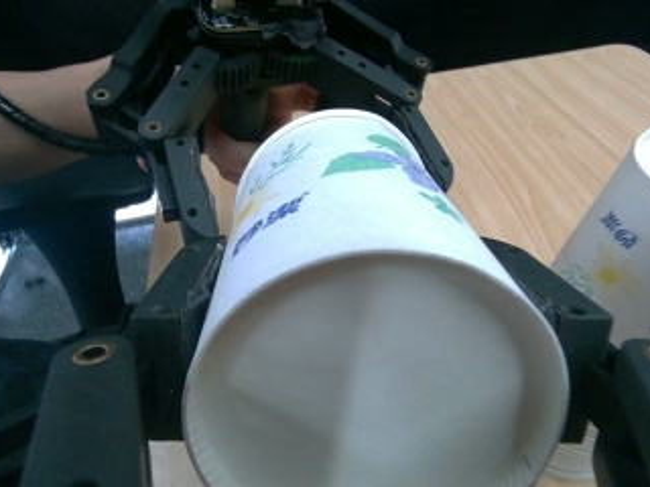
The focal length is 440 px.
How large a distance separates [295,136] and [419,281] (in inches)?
2.39

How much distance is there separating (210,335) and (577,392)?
0.202 feet

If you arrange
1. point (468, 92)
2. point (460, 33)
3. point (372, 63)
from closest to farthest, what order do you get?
point (372, 63)
point (468, 92)
point (460, 33)

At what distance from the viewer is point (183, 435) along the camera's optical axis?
0.230 ft

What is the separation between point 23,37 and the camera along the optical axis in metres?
1.05

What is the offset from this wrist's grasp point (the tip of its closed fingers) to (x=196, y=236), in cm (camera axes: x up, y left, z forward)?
(0.9, 4.6, 2.9)

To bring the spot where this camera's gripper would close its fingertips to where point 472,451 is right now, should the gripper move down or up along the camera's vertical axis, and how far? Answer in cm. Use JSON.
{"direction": "down", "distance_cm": 3.0}

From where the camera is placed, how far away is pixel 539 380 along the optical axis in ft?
0.24

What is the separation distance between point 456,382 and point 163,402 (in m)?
0.05

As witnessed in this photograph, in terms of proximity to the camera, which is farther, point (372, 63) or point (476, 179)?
point (476, 179)

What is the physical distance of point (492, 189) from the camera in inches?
15.77

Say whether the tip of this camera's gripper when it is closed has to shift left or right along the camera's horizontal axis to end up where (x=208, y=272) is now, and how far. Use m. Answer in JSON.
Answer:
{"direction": "left", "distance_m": 0.027}

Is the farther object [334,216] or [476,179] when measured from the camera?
[476,179]

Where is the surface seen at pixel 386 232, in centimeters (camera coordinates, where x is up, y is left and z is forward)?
(0.2, -0.9, 6.4)

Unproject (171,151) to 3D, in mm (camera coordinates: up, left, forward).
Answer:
(32, 53, 149)

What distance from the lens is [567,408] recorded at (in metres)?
0.08

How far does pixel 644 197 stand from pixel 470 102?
407 mm

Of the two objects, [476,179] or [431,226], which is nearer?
[431,226]

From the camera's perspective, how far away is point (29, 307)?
3.820ft

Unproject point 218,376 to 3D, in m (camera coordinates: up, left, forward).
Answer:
(-0.022, 0.017, 0.071)

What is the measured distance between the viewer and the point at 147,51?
0.16 metres

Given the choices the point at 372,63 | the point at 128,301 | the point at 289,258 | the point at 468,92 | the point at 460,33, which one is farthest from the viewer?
the point at 460,33

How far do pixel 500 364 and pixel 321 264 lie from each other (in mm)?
34

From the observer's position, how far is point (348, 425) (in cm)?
7.5

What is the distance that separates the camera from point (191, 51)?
0.18m

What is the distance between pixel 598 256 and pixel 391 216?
118 millimetres

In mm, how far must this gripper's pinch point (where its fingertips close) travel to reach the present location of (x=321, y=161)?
33
